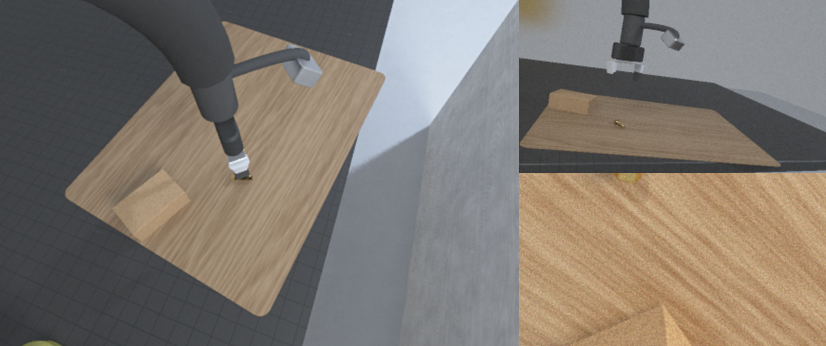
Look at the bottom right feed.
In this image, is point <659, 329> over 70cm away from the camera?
Nope
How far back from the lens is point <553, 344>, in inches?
11.8in.
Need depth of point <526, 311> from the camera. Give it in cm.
Somewhere near 28.5cm.
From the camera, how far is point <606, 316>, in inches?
Around 11.5in.
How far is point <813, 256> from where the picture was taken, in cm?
The camera is 28.0cm from point <813, 256>.
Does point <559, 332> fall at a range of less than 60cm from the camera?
Yep
